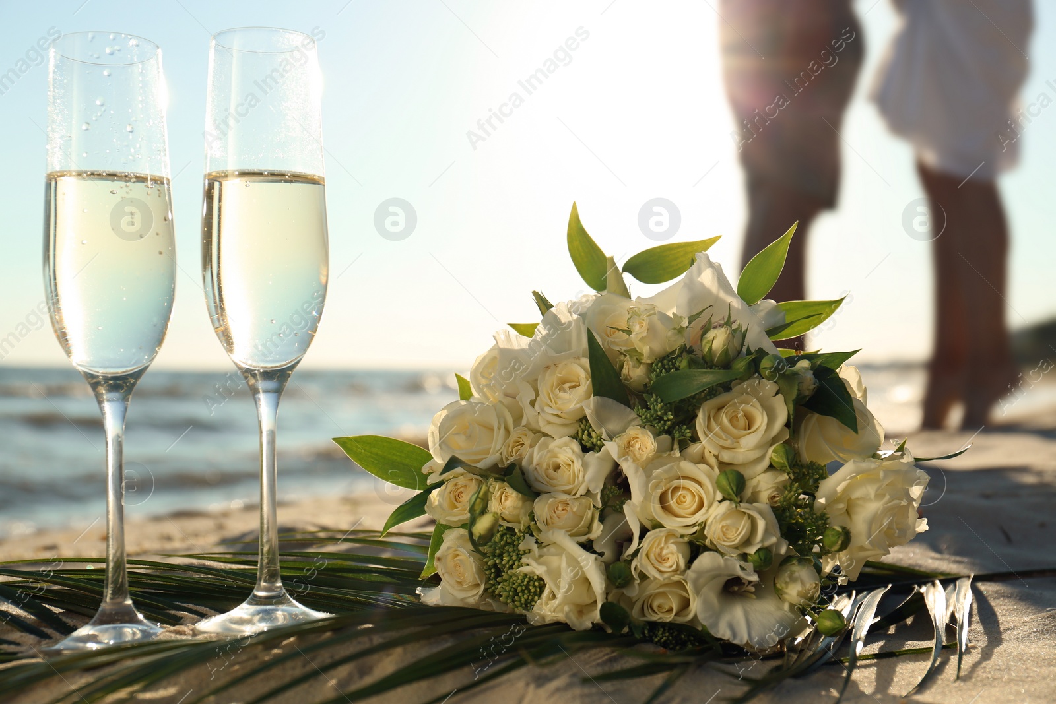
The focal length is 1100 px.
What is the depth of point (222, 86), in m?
0.428
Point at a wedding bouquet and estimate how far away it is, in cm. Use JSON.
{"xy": [658, 461], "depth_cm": 41.2}
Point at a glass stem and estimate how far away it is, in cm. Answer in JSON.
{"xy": [114, 433], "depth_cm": 40.8}
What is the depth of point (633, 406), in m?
0.430
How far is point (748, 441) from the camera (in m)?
0.397
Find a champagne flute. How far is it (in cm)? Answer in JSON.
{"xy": [108, 255], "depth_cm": 40.5}
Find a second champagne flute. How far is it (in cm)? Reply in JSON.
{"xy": [263, 251], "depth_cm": 42.4}
